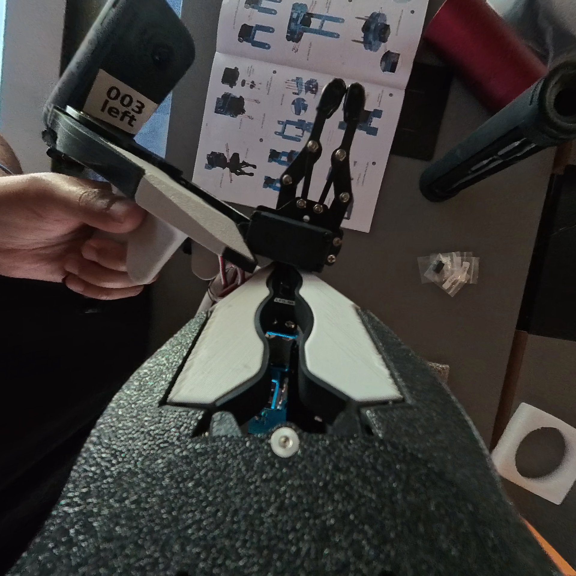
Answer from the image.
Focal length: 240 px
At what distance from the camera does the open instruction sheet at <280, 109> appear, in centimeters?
36.2 cm, roughly.

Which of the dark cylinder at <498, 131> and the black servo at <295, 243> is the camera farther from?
It's the dark cylinder.

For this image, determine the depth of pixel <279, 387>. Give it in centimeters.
About 14.4 cm from the camera.

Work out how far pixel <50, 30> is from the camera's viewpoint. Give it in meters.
Close to 1.276 m.

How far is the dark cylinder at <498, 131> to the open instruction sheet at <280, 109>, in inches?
They're about 10.9 in apart.

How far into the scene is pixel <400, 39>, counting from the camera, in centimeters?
34.3 cm.

